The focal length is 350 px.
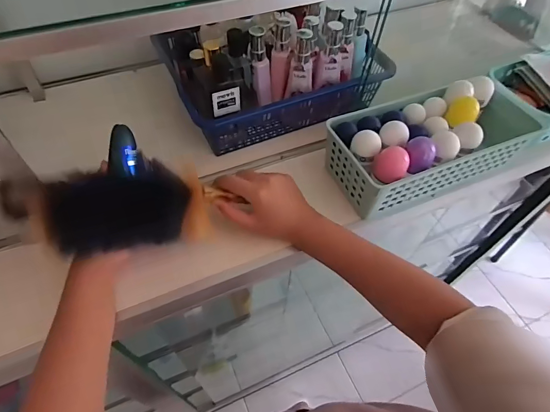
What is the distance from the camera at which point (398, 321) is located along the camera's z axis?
43.2 cm

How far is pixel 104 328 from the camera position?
14.95 inches

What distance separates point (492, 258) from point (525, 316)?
0.263 m

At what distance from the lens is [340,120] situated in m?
0.499

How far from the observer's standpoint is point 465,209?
173.4 cm

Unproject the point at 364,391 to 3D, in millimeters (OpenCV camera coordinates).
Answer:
(328, 683, 1307)

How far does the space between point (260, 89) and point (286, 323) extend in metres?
0.913

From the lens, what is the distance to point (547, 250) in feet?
5.527

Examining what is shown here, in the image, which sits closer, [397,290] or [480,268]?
[397,290]

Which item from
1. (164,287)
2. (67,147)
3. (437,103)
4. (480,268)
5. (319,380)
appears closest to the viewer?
(164,287)

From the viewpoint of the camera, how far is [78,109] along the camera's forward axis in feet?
2.189

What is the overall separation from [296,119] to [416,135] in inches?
7.90

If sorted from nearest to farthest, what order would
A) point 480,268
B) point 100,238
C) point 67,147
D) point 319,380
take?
point 100,238, point 67,147, point 319,380, point 480,268

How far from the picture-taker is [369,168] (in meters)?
0.472

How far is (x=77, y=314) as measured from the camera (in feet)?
1.206

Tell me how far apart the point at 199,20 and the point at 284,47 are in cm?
16.3

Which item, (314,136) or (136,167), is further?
(314,136)

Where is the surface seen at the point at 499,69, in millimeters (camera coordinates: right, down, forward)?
(384, -233, 612)

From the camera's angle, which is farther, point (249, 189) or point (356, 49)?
point (356, 49)

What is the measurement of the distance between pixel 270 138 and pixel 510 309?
4.939 feet

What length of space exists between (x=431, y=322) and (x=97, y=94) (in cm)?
68.6

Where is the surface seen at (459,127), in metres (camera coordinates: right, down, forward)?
(0.249, -0.106, 0.482)

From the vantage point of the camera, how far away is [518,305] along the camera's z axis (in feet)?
5.039
